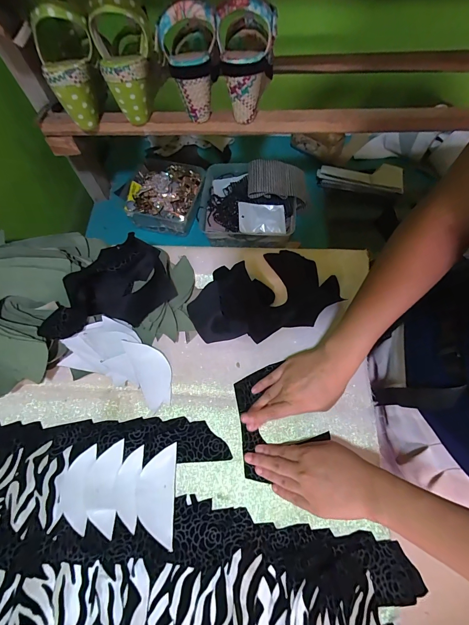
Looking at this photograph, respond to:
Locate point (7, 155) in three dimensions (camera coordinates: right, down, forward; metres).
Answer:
(-0.435, -0.302, 0.580)

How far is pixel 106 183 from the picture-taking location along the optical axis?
0.761m

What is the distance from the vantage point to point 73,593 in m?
0.354

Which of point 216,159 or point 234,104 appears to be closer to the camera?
point 234,104

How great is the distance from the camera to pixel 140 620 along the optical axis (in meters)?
0.344

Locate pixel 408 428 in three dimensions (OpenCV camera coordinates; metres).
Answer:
(0.237, 0.157, 0.430)

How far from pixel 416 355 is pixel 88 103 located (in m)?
0.578

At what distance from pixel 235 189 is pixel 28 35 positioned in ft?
1.351

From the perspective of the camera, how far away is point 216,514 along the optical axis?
0.390 metres

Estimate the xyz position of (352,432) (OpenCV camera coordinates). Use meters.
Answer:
(0.159, 0.161, 0.426)

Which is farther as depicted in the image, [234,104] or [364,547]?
[234,104]

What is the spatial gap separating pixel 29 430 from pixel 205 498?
0.853 feet

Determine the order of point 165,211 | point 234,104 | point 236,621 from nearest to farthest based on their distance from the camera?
point 236,621 < point 234,104 < point 165,211

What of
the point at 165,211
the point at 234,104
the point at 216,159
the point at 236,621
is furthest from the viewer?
the point at 216,159

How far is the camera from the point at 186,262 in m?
0.510

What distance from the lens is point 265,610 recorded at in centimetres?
34.8

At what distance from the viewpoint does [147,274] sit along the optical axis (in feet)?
1.591

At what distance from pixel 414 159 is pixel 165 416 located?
0.806 metres

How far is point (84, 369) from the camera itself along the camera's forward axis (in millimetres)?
451

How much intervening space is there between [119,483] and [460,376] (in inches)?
16.24

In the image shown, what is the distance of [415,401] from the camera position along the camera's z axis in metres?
0.354

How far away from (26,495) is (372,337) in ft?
1.547

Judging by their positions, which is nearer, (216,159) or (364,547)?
(364,547)
